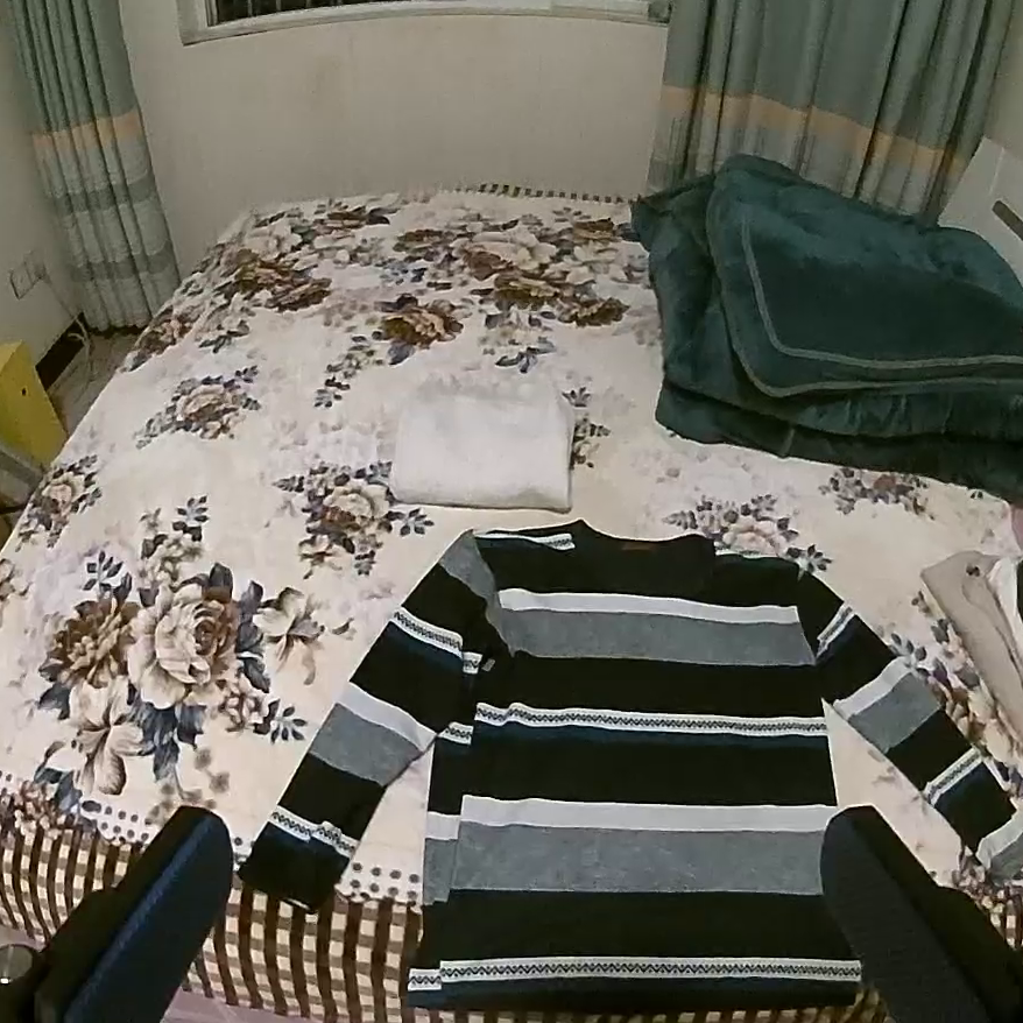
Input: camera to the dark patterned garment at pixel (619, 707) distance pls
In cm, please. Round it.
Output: Around 77 cm.
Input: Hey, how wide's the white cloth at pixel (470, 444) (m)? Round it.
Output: Around 0.24 m.
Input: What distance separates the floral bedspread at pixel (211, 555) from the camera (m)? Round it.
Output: Around 0.88 m.
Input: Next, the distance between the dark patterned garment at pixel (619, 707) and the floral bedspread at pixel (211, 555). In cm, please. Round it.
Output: Around 56 cm.
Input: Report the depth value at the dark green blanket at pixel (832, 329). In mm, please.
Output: Around 885 mm.
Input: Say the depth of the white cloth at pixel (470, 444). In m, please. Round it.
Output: Around 0.94 m.
